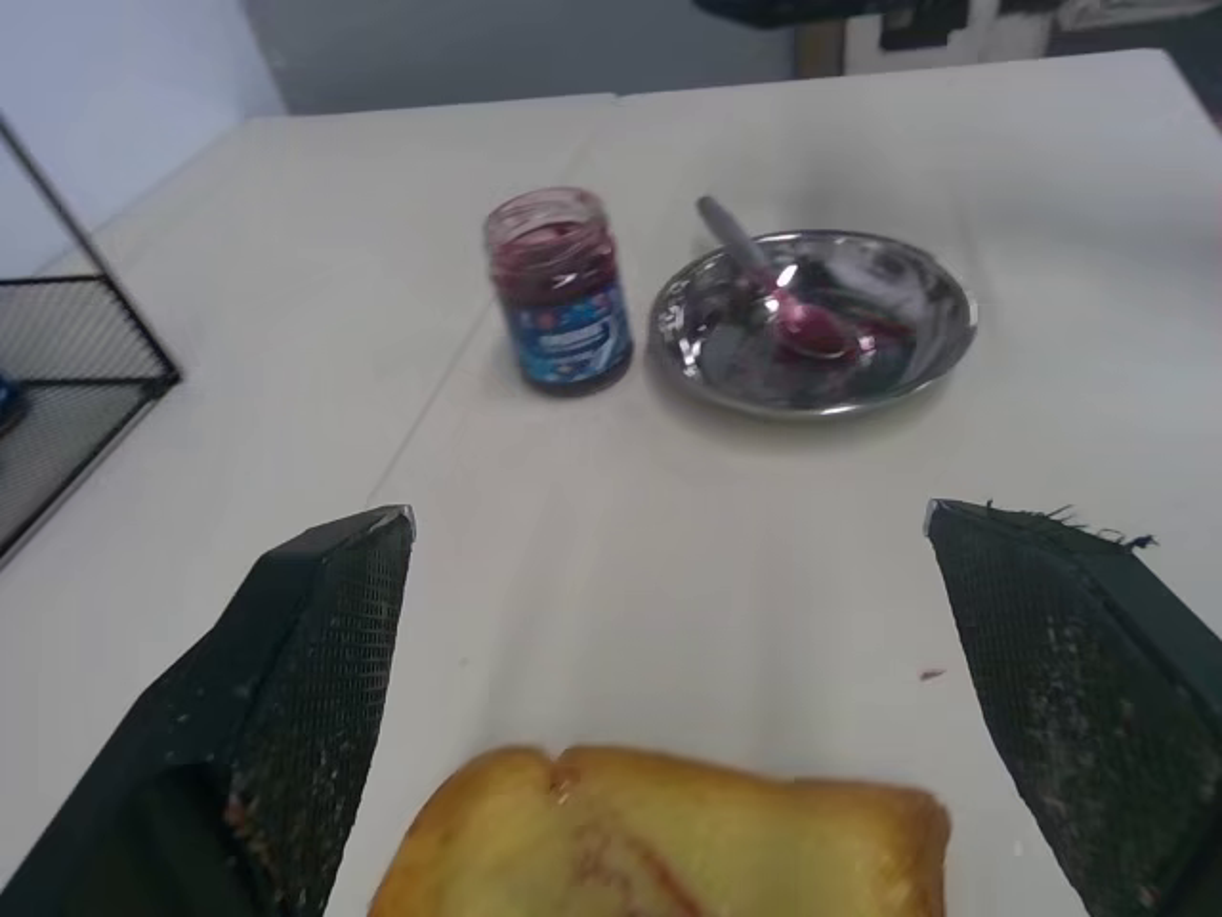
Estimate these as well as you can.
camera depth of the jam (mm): 312
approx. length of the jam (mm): 92
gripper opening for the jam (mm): 54
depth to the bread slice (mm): 196
